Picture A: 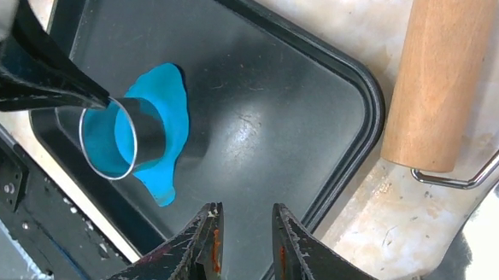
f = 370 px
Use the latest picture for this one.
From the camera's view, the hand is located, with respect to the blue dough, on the right.
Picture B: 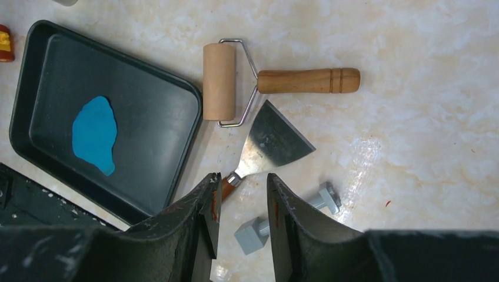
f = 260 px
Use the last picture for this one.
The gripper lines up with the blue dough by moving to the left.
